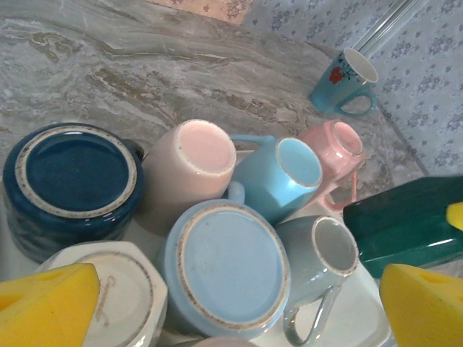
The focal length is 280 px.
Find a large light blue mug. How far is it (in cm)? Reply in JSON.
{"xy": [280, 176], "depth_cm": 25.3}
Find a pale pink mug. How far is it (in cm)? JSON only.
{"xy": [333, 140], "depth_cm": 30.2}
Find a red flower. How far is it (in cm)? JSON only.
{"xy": [336, 75], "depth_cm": 49.1}
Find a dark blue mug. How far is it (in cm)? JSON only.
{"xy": [73, 176], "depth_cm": 18.1}
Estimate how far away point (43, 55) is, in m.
0.32
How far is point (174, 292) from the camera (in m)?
0.18
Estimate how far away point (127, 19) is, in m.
0.42
